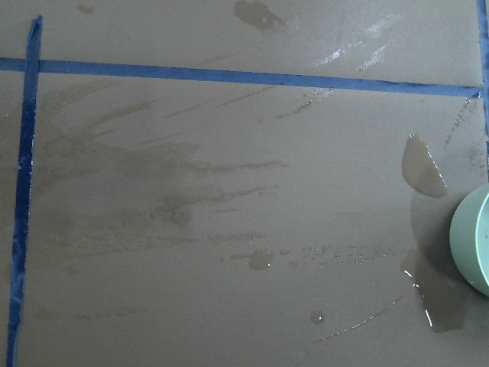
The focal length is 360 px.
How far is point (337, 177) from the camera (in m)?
0.30
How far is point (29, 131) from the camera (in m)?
0.27
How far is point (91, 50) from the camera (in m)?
0.28
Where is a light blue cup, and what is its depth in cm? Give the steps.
Position in the image: (469, 228)
Edge pixels: (469, 194), (469, 283)
Apparent span = 283 - 194 = 89 px
Real span ≈ 7.5 cm
Depth = focal length · real span / apparent span = 360 · 7.5 / 89 = 30.3 cm
